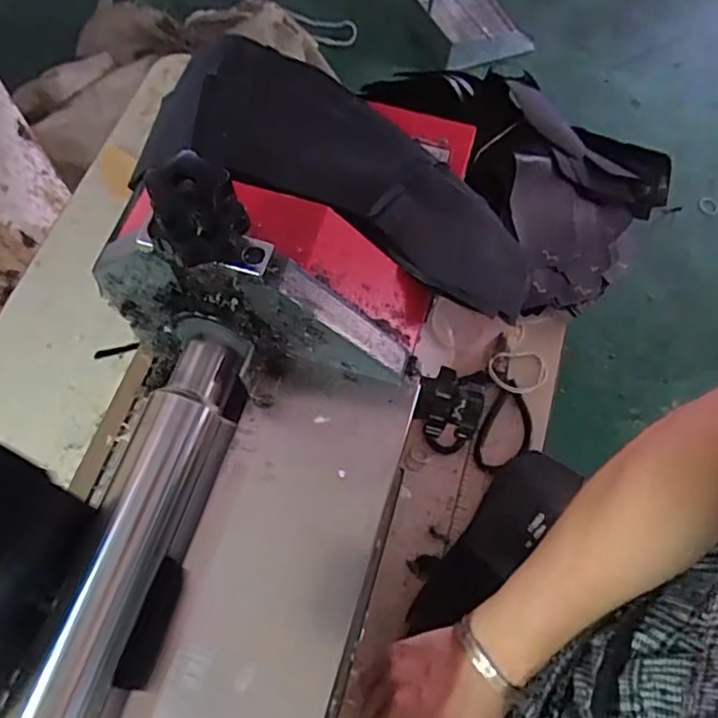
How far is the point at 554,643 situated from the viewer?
380mm

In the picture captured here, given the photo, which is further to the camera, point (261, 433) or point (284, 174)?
point (284, 174)

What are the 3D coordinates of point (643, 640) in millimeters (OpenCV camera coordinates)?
(166, 164, 355)

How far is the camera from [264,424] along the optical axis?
367 mm

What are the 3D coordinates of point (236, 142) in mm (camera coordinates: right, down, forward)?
(-85, -152, 426)

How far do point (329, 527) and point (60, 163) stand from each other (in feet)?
4.072

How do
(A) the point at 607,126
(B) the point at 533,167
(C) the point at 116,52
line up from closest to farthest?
(B) the point at 533,167
(C) the point at 116,52
(A) the point at 607,126

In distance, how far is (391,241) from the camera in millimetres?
398

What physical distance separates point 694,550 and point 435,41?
1.832m

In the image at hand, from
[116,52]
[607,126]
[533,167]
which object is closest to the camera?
[533,167]

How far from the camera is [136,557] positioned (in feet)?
1.067

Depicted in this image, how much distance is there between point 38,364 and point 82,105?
2.874 feet

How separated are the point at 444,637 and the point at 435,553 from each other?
0.110m

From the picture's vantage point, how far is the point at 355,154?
1.423ft

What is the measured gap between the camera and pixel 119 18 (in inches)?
63.08

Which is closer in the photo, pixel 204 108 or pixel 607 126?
pixel 204 108

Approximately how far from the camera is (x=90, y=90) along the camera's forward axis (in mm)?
1244

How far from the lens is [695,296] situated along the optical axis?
1606 mm

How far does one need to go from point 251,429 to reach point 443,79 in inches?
17.15

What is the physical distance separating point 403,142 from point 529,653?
1.165 ft

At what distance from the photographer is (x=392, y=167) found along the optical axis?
0.423 metres

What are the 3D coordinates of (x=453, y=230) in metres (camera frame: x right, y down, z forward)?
(0.064, -0.088, 0.416)

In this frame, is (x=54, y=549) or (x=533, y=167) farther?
(x=533, y=167)
